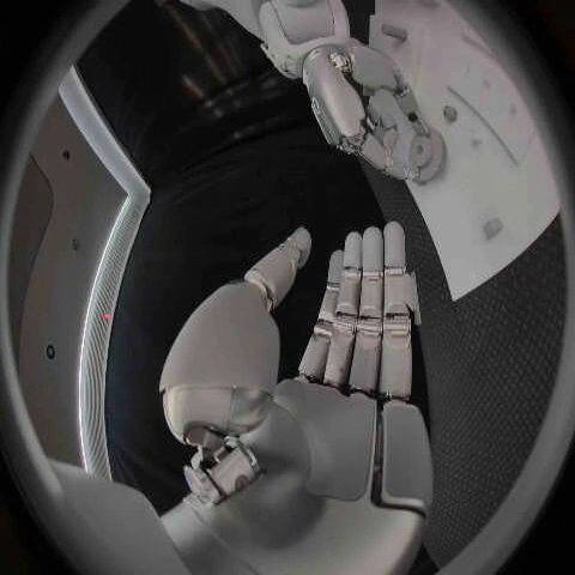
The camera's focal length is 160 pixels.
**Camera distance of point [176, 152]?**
1.052 m.

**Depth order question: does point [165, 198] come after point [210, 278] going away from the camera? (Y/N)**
Y.

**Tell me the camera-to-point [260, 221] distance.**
0.824 m.

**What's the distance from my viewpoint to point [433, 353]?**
0.219 m.

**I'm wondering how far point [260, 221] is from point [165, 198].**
1.074 m.

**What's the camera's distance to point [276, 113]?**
1.009 m.

